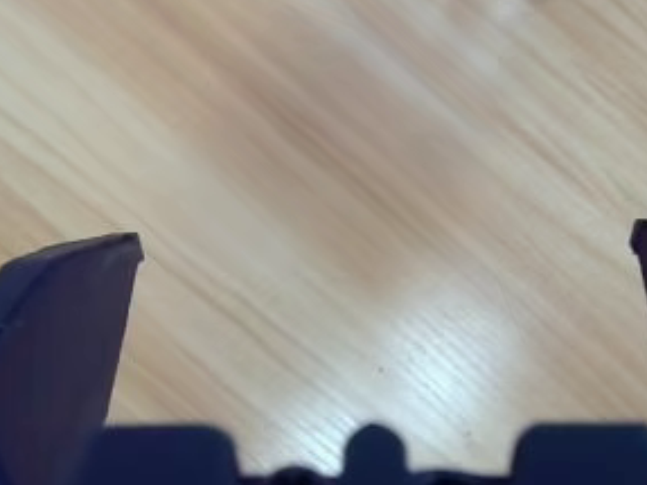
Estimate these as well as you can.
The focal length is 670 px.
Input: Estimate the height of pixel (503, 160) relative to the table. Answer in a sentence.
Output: It's 0mm up.
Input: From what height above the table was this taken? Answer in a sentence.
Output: The camera is at 304mm.
